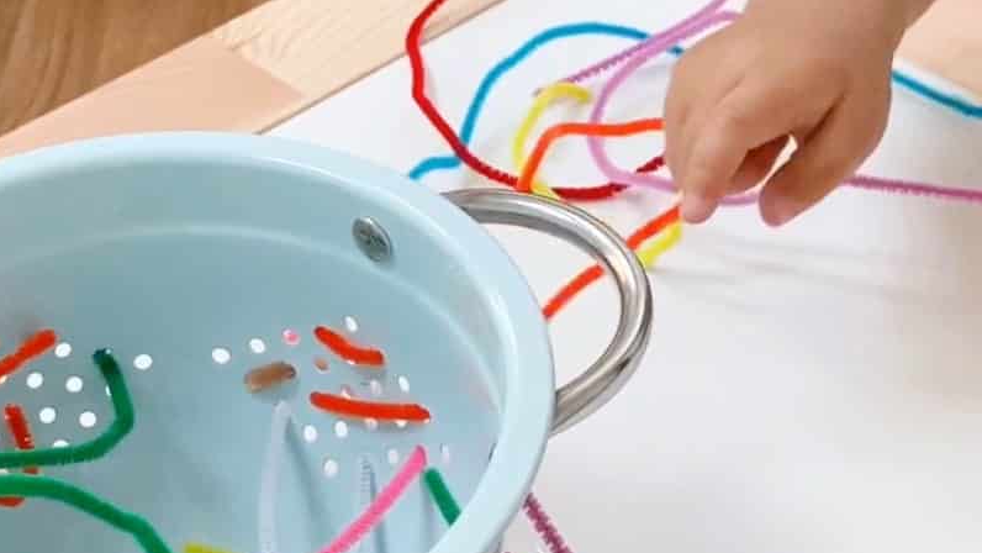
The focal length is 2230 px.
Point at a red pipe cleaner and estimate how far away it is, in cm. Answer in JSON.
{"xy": [447, 126], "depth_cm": 83.0}
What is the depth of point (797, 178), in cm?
75.7
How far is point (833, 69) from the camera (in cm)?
74.1
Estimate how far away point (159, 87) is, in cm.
87.6
